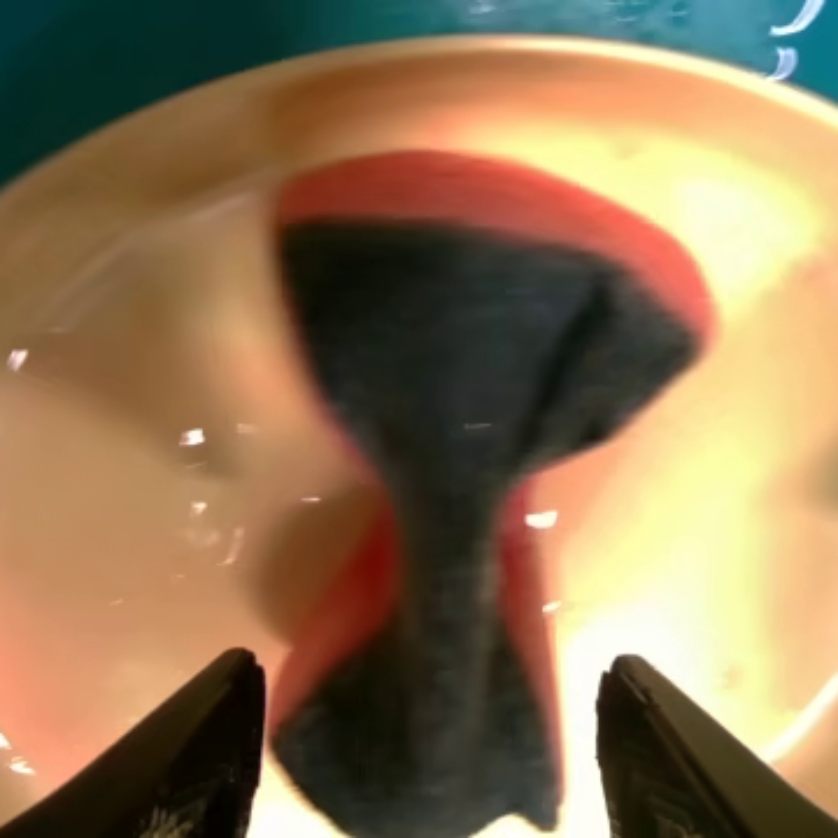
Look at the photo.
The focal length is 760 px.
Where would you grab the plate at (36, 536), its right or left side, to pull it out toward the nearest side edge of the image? left
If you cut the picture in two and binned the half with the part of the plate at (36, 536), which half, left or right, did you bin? left
